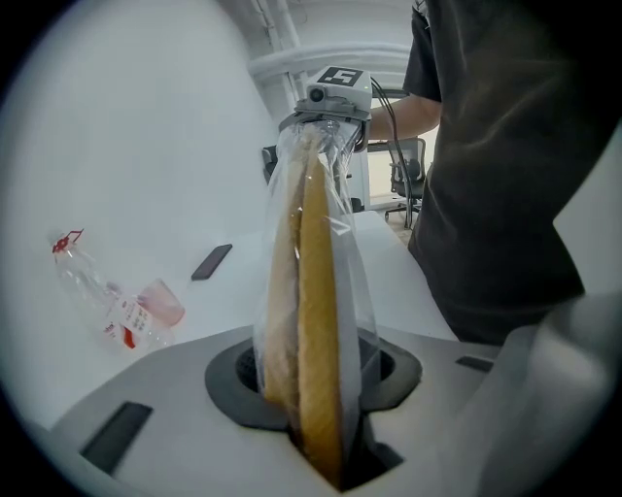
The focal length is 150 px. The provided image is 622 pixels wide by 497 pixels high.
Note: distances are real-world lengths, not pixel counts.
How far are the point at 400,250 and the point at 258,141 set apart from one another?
52.91 inches

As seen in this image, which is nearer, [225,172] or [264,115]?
[225,172]

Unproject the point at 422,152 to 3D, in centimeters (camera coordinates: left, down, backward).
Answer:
(-153.1, -132.7, -153.9)

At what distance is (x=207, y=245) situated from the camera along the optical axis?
46.6cm

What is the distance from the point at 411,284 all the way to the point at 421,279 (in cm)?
2.5

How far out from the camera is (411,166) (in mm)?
1612

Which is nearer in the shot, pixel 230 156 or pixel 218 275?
pixel 218 275

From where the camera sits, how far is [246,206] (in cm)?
78.4

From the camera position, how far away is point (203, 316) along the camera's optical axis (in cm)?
26.4

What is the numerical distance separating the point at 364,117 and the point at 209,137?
701 mm

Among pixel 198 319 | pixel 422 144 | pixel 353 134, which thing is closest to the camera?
pixel 353 134

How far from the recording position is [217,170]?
1.784 ft

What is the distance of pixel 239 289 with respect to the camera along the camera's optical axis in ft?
1.03

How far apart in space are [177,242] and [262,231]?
29.0cm

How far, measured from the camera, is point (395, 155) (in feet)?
5.23

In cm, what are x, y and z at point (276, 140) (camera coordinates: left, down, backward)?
(45.8, -140.1, -162.4)

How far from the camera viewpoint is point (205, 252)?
1.488 ft
